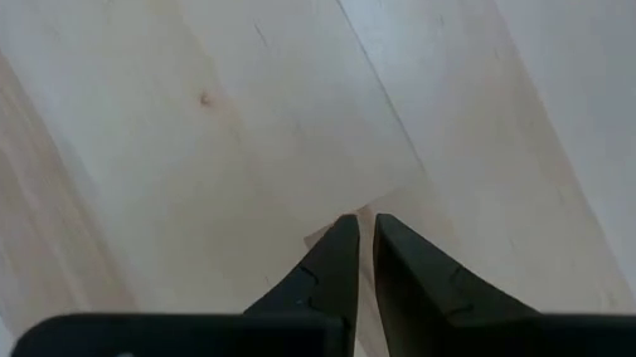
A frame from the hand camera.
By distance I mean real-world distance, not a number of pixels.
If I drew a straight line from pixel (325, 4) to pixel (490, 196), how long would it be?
78 millimetres
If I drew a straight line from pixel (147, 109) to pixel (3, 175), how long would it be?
46 millimetres
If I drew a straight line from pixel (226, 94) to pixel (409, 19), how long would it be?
60 millimetres
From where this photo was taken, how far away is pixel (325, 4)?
122 millimetres
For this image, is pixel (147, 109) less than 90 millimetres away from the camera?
No
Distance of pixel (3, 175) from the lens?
121 millimetres
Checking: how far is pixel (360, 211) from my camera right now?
127 millimetres
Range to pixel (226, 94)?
122 millimetres
